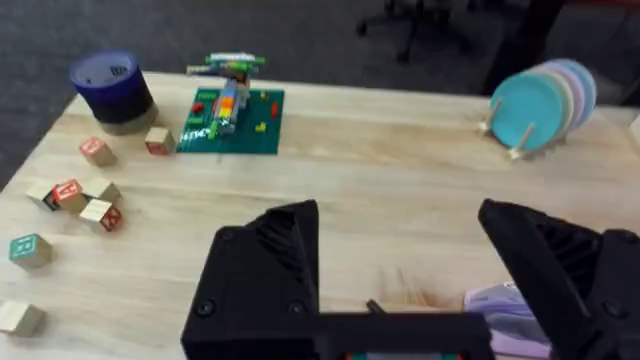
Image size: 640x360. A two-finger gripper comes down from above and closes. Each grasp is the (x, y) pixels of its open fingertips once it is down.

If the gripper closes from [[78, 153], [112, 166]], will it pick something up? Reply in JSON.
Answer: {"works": true}

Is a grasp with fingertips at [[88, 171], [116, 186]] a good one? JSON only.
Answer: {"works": false, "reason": "misses"}

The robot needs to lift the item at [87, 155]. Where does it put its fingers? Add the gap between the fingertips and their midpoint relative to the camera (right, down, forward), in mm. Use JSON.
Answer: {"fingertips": [[82, 161], [116, 153]], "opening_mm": 49, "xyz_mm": [-335, -40, 561]}

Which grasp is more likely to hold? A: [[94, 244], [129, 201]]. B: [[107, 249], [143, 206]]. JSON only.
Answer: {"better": "A", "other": "misses"}

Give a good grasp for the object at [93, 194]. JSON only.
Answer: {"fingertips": [[80, 231], [123, 185]]}

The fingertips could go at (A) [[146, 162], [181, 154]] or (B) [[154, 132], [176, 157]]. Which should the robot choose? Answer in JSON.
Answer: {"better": "B", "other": "slips"}

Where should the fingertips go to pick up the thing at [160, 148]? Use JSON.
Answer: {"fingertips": [[141, 144], [182, 147]]}

